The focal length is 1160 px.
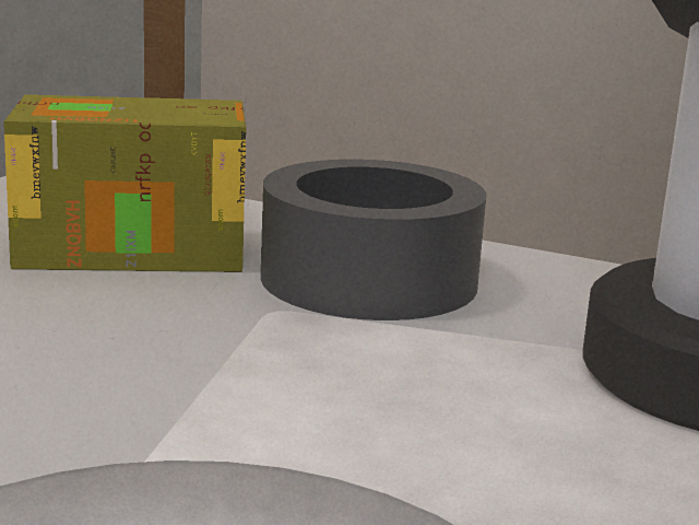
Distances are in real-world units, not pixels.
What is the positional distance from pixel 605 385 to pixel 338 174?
195mm

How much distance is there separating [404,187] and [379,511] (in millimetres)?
285

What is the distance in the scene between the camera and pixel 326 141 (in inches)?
36.39

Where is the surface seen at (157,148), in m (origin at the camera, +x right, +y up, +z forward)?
(-0.092, 0.055, 0.553)

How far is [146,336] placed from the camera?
1.628 feet

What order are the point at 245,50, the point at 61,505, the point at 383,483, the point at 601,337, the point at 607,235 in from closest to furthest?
the point at 61,505, the point at 383,483, the point at 601,337, the point at 607,235, the point at 245,50

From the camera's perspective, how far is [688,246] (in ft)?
1.469

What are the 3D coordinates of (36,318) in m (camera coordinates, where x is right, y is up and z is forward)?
(-0.138, -0.025, 0.508)

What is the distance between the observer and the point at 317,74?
2.990 ft

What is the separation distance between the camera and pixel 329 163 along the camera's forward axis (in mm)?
602

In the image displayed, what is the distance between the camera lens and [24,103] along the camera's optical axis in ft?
1.894

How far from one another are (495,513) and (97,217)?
272 mm

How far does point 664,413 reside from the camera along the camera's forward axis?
44.1 centimetres

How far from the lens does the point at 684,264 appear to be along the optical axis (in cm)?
45.1

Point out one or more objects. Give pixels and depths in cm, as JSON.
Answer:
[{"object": "box", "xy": [126, 184], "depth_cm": 55.7}]

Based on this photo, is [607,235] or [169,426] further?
[607,235]

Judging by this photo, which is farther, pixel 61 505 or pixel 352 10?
pixel 352 10

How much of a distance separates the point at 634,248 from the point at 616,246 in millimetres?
13
